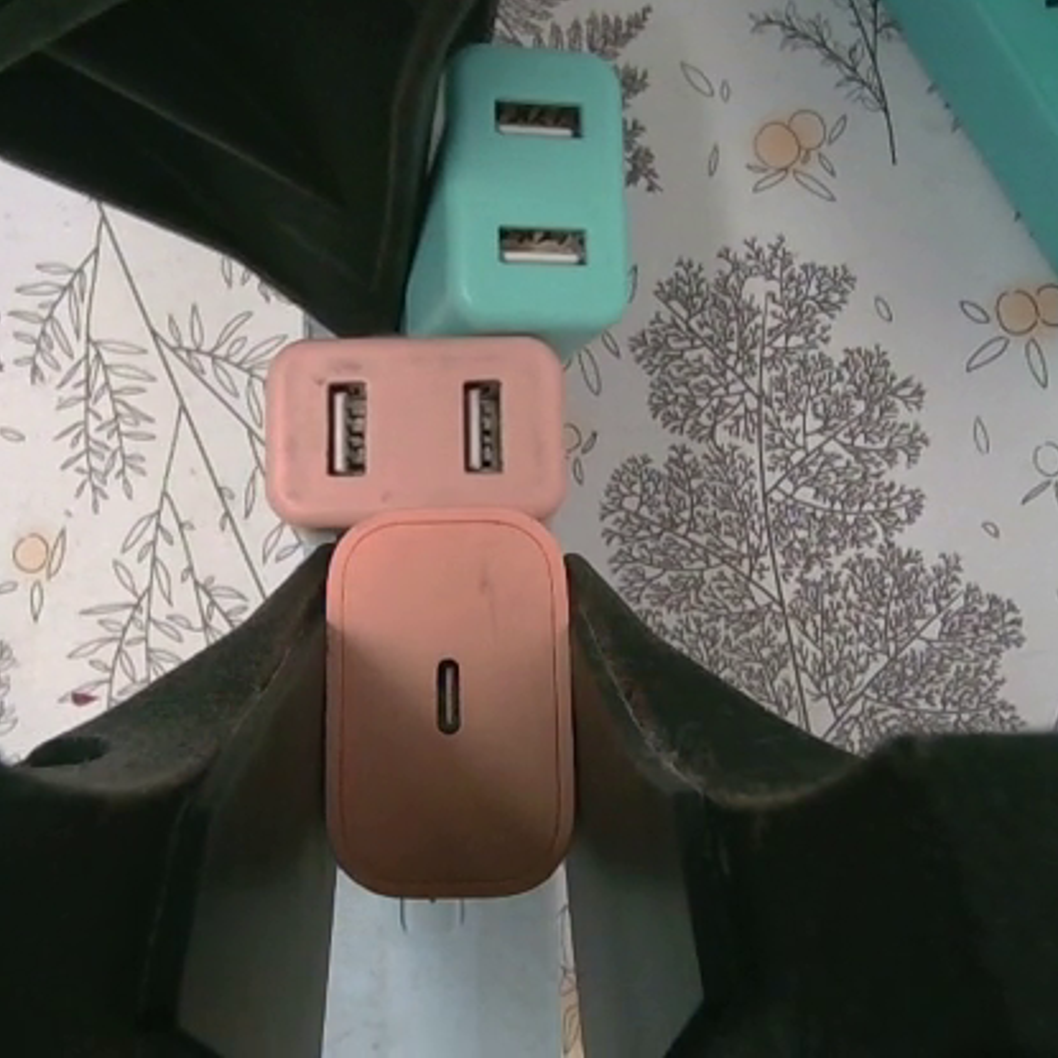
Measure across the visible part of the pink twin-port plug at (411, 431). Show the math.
True size ≈ 3.9 cm
Edge pixels: (267, 437), (562, 426)
Apparent size = √((562 - 267)² + (437 - 426)²) = 295 px
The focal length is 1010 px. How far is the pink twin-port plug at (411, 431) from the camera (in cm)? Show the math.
Distance = focal length · true size / apparent size = 1010 · 3.9 / 295 = 13.4 cm
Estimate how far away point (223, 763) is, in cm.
7.3
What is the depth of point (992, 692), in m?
0.20
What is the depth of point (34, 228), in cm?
20.9
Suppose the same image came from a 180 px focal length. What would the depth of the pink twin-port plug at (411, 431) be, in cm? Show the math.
Distance = focal length · true size / apparent size = 180 · 3.9 / 295 = 2.4 cm
